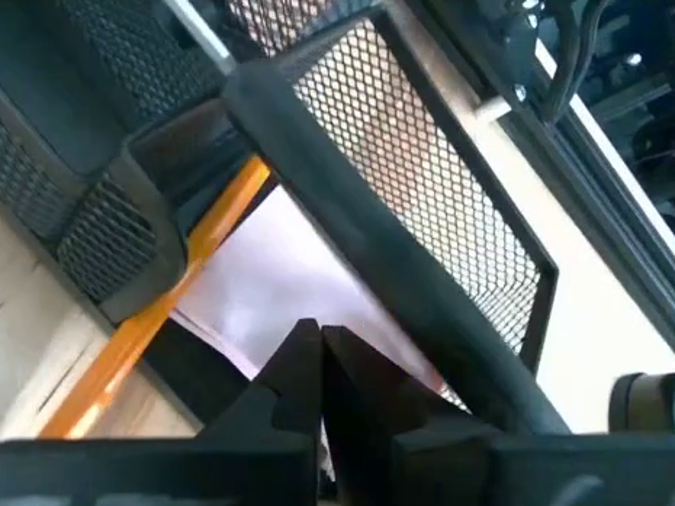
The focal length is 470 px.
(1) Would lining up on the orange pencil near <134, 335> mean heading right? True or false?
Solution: False.
